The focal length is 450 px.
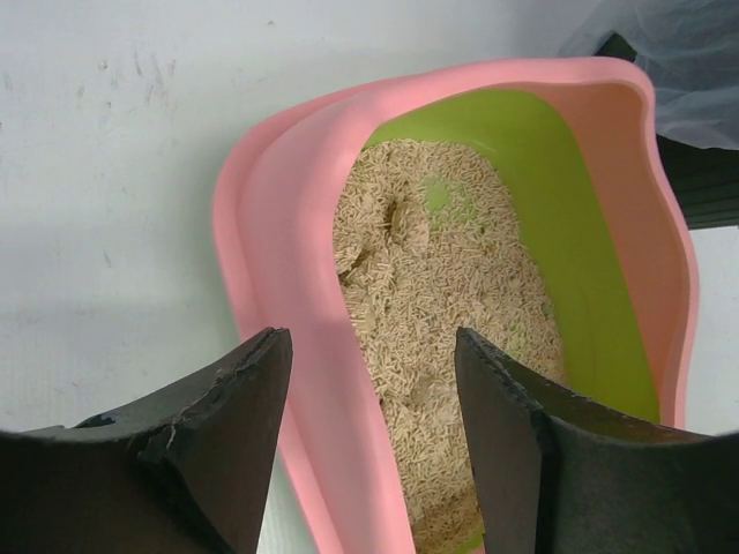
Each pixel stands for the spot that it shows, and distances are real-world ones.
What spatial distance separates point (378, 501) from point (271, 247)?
0.117 metres

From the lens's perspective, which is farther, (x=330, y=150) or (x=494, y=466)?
(x=330, y=150)

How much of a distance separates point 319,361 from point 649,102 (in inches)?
9.13

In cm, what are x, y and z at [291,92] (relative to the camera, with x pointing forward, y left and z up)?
(32.8, 5.7, 13.7)

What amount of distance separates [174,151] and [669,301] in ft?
1.118

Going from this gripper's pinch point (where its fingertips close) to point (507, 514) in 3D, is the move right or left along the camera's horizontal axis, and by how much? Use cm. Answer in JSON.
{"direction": "right", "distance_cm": 2.7}

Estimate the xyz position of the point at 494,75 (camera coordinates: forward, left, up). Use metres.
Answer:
(0.220, -0.061, 0.101)

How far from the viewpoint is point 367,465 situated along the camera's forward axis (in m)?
0.185

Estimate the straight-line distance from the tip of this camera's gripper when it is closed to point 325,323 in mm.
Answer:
36

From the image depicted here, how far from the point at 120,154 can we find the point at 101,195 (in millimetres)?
29

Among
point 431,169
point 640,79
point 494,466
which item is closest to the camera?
point 494,466

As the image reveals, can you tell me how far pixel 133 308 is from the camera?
27.7cm

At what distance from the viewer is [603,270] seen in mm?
348

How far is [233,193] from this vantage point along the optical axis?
0.229 metres

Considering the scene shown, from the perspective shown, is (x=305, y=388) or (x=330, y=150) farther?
(x=305, y=388)

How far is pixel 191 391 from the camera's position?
8.9cm

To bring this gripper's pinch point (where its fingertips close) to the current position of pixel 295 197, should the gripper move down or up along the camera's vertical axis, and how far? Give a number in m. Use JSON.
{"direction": "up", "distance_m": 0.052}

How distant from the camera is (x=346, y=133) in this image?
0.174 m

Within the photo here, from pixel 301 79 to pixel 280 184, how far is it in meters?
0.175

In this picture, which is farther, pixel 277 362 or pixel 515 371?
pixel 277 362

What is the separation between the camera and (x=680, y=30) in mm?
291

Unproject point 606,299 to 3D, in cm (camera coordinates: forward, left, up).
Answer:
(35.3, -18.6, -1.4)

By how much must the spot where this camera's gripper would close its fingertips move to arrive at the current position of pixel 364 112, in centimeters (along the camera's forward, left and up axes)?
(3.2, 0.2, 8.6)

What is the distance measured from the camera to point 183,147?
0.295 meters

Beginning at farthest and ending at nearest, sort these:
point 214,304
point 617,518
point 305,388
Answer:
point 214,304 → point 305,388 → point 617,518

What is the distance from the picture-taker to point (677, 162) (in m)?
0.325

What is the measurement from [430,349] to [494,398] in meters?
0.240
